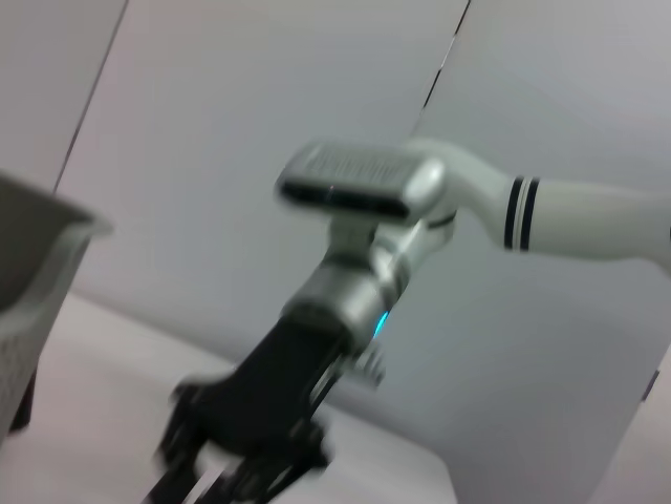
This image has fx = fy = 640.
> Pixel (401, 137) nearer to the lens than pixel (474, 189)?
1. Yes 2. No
2.
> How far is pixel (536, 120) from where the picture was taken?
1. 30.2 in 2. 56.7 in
1.
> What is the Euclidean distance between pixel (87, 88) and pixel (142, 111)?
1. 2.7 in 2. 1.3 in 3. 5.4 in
1.
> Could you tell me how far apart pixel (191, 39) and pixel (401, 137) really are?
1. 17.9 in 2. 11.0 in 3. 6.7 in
2.
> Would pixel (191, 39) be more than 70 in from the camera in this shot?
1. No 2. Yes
1.
